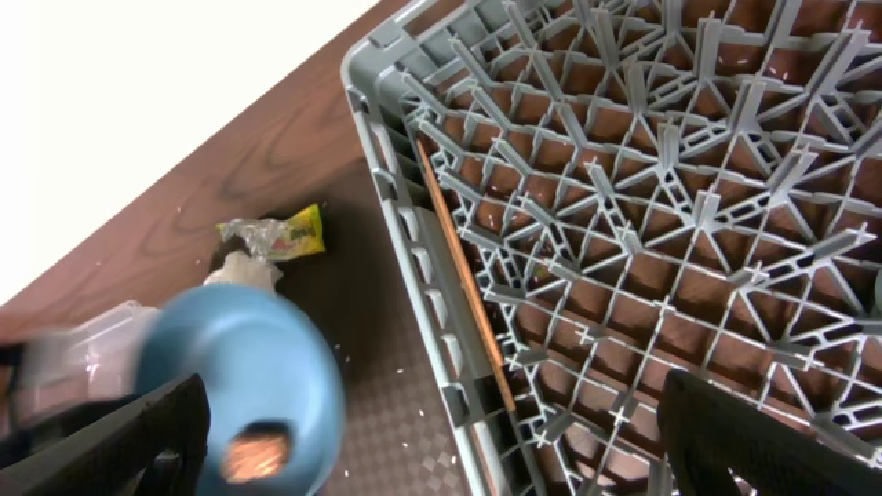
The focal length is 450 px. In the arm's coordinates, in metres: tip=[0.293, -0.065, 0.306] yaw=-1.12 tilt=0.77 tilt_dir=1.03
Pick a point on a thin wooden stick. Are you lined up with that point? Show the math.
Thin wooden stick: pixel (460, 262)
Going straight down, the gripper lands at: (613, 355)
Error right in the picture ≈ -0.125 m
Error up in the picture ≈ 0.081 m
Picture right, in the arm's axes = (cos(yaw), sin(yaw)) = (cos(-1.12), sin(-1.12)) = (0.436, -0.900)
Picture up, in the arm's axes = (-sin(yaw), cos(yaw)) = (0.900, 0.436)
Move = error right × picture right + error up × picture up = -0.125 × (0.436, -0.900) + 0.081 × (0.900, 0.436) = (0.018, 0.148) m
Target = tip + move = (0.293, -0.065) + (0.018, 0.148) = (0.311, 0.083) m
Length of the move = √(0.018² + 0.148²) = 0.149 m
Lined up (within 0.02 m)? 0.149 ≥ 0.02, so no
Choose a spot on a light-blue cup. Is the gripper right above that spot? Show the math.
Light-blue cup: pixel (234, 335)
Going straight down, the gripper lands at: (613, 355)
Error right in the picture ≈ -0.312 m
Error up in the picture ≈ 0.012 m
Picture right, in the arm's axes = (cos(yaw), sin(yaw)) = (cos(-1.12), sin(-1.12)) = (0.436, -0.900)
Picture up, in the arm's axes = (-sin(yaw), cos(yaw)) = (0.900, 0.436)
Move = error right × picture right + error up × picture up = -0.312 × (0.436, -0.900) + 0.012 × (0.900, 0.436) = (-0.125, 0.286) m
Target = tip + move = (0.293, -0.065) + (-0.125, 0.286) = (0.168, 0.221) m
Length of the move = √((-0.125)² + 0.286²) = 0.312 m
Lined up (within 0.02 m)? 0.312 ≥ 0.02, so no
